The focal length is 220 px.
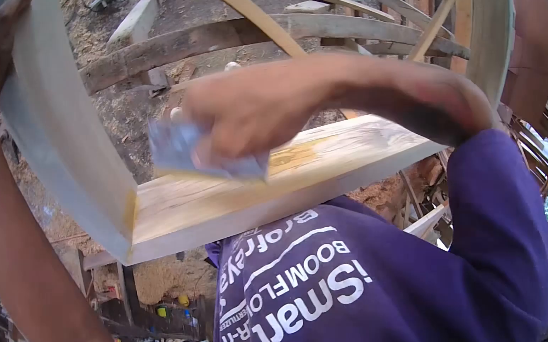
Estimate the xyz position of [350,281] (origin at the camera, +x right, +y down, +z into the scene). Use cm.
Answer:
(6.6, 9.3, 16.1)

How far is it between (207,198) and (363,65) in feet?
0.790

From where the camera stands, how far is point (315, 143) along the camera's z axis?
354 mm

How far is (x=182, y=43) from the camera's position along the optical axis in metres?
0.252

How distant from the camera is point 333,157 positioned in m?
0.320

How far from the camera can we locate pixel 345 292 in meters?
0.156

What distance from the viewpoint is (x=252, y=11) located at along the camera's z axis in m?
0.244

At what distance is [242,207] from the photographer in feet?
0.899

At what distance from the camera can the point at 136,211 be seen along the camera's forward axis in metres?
0.276

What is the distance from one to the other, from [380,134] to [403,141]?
4.4 centimetres

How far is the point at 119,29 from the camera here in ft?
0.830

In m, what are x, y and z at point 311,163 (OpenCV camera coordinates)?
(0.055, -0.010, 0.312)

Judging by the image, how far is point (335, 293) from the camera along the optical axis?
0.162m

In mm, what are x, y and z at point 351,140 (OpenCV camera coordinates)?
(132, -52, 351)
